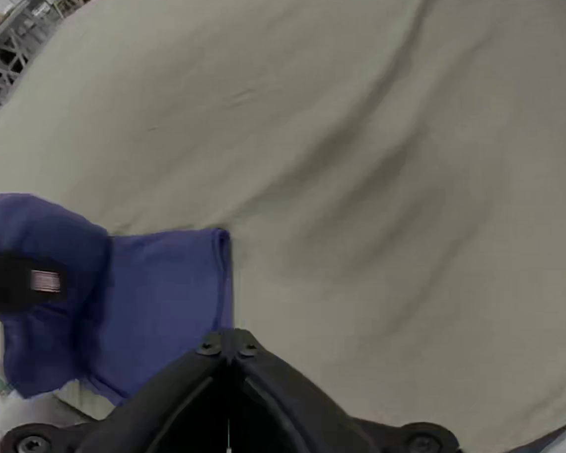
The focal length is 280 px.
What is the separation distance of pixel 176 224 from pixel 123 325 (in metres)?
0.113

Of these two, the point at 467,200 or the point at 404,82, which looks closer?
the point at 467,200

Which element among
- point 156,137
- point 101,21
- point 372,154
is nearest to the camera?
point 372,154

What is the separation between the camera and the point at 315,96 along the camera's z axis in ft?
0.895

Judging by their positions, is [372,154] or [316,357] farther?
[372,154]

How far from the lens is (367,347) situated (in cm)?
19.0

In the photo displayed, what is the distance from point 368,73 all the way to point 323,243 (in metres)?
0.189

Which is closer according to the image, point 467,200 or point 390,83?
point 467,200

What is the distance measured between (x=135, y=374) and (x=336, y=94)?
0.334m

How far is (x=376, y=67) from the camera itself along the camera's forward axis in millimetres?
267

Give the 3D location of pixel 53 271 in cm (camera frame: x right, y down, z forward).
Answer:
(-20.2, 4.5, 19.4)

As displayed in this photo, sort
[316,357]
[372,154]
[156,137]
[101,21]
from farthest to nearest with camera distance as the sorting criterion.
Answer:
[101,21], [156,137], [372,154], [316,357]

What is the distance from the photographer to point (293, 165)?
25.1cm

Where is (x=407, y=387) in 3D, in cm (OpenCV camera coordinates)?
(9.4, 11.5, 17.4)

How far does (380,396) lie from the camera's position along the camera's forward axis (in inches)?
6.96

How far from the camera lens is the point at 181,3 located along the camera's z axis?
449mm

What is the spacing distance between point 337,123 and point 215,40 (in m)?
0.254

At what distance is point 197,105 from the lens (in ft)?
1.020

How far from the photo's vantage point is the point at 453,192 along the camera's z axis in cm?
21.0

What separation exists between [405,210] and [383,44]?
0.207 metres

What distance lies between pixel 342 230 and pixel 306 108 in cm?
13.2

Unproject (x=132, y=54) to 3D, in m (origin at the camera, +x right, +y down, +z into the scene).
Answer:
(-0.272, -0.329, 0.414)

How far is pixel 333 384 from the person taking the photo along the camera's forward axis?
18.7cm
